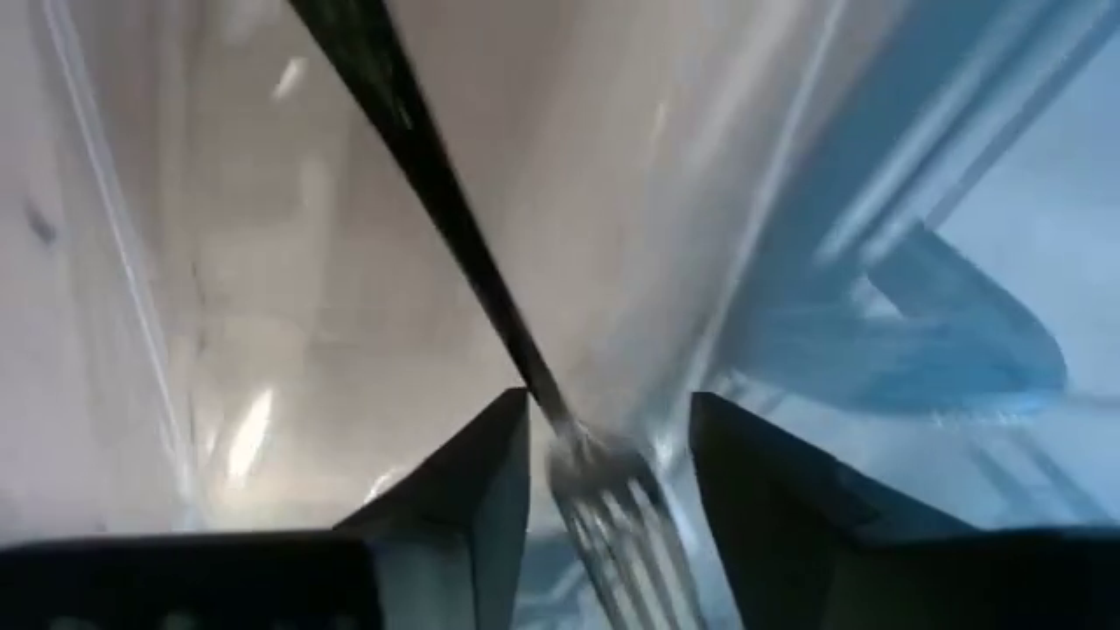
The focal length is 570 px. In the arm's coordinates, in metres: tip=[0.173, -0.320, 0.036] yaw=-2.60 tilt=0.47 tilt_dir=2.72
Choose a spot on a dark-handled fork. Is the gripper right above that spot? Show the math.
Dark-handled fork: pixel (499, 324)
Where the gripper would land: (567, 283)
Error right in the picture ≈ -0.017 m
Error up in the picture ≈ -0.009 m
Picture right, in the arm's axes = (cos(yaw), sin(yaw)) = (cos(-2.60), sin(-2.60)) = (-0.857, -0.516)
Picture up, in the arm's axes = (-sin(yaw), cos(yaw)) = (0.516, -0.857)
Move = error right · picture right + error up · picture up = -0.017 · (-0.857, -0.516) + (-0.009) · (0.516, -0.857) = (0.010, 0.016) m
Target = tip + move = (0.173, -0.320) + (0.010, 0.016) = (0.183, -0.304) m
Distance to move = √(0.010² + 0.016²) = 0.019 m
Lined up (within 0.02 m)? 0.019 < 0.02, so yes
